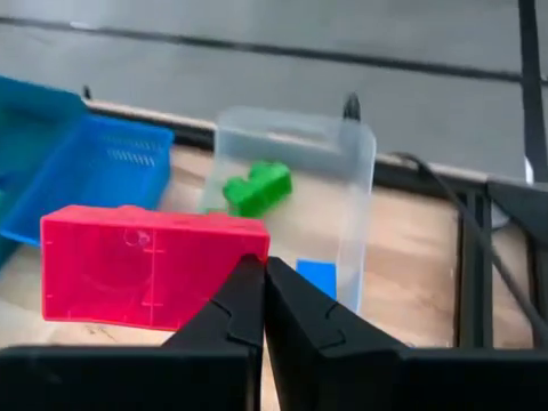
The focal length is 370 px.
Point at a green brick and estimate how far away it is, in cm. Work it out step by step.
Position in the image: (254, 194)
Endpoints: (230, 206), (289, 170)
Span in the image = sqrt((289 - 230)^2 + (206 - 170)^2) = 69 px
Physical span ≈ 6.8 cm
Depth = focal length * physical span / span in the image = 370 * 6.8 / 69 = 36.5 cm
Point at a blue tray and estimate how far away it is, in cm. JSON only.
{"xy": [106, 170], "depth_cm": 42.4}
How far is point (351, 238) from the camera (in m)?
0.348
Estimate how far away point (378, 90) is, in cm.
167.0
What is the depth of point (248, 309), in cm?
7.1
